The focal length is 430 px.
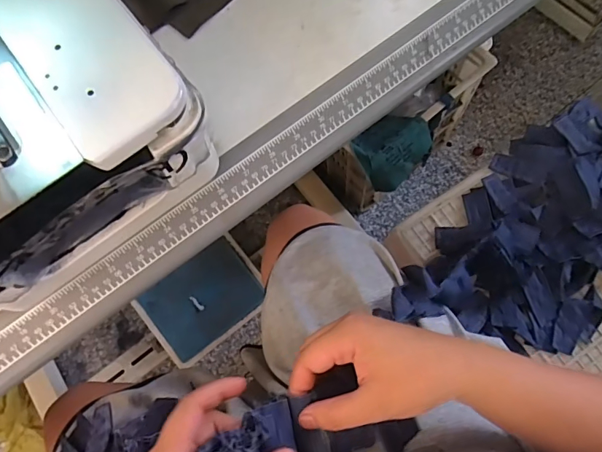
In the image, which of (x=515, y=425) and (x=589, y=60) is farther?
(x=589, y=60)

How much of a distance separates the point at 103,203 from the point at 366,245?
343mm

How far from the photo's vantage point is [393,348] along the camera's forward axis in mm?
274

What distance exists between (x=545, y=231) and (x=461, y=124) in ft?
1.745

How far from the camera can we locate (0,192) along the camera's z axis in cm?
22.4

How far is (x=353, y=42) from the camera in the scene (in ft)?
1.204

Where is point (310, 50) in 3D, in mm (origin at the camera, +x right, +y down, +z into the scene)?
(8, -149, 368)

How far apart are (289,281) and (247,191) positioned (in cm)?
19.5

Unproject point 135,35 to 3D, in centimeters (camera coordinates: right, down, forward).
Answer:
(-9.4, -10.9, 24.6)

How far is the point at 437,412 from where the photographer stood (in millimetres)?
361

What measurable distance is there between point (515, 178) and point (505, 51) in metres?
0.650

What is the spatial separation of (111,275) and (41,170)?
12.8 centimetres

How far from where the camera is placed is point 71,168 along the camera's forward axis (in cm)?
22.6

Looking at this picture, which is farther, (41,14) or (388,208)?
(388,208)

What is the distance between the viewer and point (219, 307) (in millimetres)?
996

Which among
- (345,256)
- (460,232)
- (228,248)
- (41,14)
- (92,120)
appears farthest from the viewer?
(228,248)

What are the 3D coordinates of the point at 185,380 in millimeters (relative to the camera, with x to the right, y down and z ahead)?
(-147, 197, 551)

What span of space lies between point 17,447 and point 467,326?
97.4 cm

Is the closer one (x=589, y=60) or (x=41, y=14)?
(x=41, y=14)

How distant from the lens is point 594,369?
0.624 metres

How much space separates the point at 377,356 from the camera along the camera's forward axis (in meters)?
0.272

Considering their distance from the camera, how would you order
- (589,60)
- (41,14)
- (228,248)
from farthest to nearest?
(589,60), (228,248), (41,14)

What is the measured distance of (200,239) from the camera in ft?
1.160
